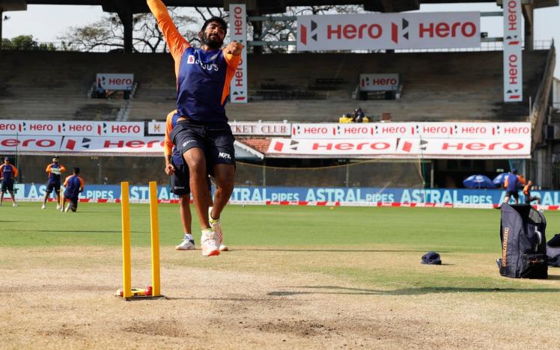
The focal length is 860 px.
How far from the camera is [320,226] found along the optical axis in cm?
2018

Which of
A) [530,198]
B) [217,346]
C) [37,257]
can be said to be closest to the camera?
[217,346]

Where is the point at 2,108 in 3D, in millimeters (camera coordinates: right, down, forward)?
(-15377, -3715, 48000)

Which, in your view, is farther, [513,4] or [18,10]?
[18,10]

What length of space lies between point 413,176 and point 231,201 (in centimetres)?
814

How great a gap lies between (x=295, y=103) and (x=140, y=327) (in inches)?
1702

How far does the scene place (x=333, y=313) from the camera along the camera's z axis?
623cm

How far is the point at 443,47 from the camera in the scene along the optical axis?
152ft

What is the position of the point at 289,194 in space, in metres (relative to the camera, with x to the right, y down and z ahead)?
(0.41, 0.87, 37.72)

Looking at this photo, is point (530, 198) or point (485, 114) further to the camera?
point (485, 114)

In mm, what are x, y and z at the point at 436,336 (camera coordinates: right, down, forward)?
(993, 1022, 5414)

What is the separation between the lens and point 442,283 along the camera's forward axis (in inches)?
332

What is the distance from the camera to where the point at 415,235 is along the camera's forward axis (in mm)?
17267

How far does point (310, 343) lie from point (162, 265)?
15.0 ft

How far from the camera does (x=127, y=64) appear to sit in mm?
53652

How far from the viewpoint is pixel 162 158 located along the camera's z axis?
129ft

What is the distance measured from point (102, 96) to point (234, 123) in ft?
37.9

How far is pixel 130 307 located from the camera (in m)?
6.22

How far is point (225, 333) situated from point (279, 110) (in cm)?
4232

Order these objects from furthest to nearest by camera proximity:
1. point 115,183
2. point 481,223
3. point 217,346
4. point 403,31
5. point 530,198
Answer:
point 403,31 > point 115,183 > point 530,198 > point 481,223 > point 217,346

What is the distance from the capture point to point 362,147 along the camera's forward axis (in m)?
40.8

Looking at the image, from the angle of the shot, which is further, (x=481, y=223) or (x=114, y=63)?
(x=114, y=63)

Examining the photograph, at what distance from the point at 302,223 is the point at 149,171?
1937 cm
